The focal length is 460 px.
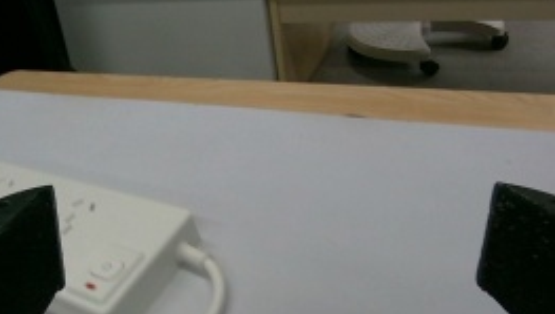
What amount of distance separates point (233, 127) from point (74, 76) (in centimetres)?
33.5

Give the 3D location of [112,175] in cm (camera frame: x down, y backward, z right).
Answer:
(1.6, -36.7, -13.6)

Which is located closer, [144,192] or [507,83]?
[144,192]

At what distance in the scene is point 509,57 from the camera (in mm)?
1769

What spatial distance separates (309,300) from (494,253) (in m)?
0.163

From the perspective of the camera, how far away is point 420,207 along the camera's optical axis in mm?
299

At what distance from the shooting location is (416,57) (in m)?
1.751

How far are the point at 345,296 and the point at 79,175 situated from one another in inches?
9.68

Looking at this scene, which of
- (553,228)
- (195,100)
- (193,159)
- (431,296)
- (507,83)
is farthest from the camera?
(507,83)

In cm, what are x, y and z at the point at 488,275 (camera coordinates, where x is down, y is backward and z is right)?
(2.5, -9.9, 4.3)

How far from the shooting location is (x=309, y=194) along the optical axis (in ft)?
1.054

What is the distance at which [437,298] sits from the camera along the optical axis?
24.1 centimetres

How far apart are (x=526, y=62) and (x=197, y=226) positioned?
5.686 feet

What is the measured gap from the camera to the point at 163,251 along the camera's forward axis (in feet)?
0.847

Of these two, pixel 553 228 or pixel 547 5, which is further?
pixel 547 5

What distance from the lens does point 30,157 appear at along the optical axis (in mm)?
409

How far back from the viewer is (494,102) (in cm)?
43.1

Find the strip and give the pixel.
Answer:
(64,234)
